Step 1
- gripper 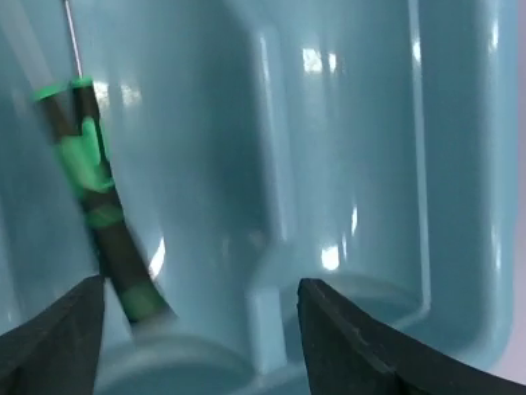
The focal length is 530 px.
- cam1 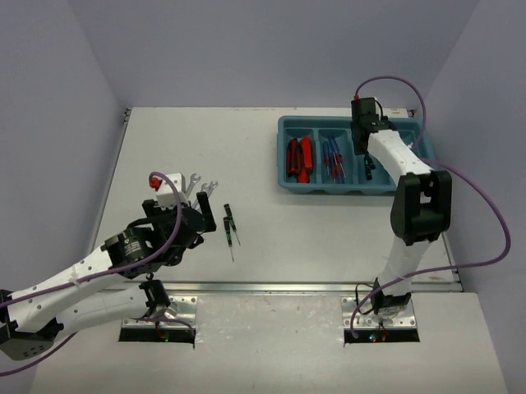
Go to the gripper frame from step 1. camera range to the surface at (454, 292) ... 0.32 metres
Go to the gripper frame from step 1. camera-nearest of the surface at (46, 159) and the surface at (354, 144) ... the surface at (46, 159)
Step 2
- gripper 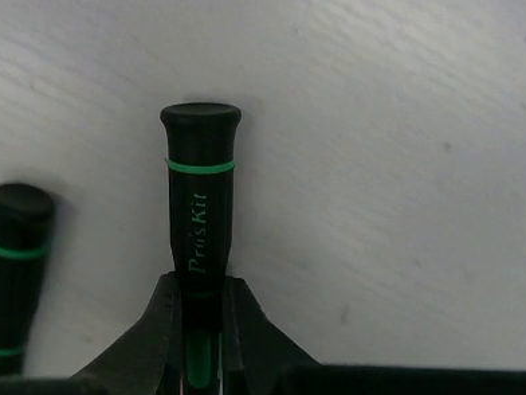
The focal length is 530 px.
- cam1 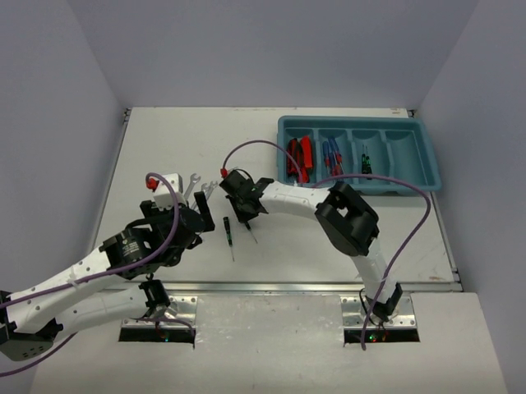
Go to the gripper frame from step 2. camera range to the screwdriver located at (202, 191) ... 0.13 metres
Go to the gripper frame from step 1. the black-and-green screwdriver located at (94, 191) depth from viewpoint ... 0.23 metres
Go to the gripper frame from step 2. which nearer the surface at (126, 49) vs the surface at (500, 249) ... the surface at (126, 49)
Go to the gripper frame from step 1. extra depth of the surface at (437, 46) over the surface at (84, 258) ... 0.05 metres
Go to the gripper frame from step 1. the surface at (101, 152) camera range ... 0.23 metres
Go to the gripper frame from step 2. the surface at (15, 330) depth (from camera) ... 0.14 metres
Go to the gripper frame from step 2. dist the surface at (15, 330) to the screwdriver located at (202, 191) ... 0.07 metres
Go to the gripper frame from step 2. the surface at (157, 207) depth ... 0.14 metres
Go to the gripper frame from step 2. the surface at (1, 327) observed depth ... 0.14 metres
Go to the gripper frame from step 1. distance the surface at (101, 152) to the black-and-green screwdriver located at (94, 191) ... 0.02 metres
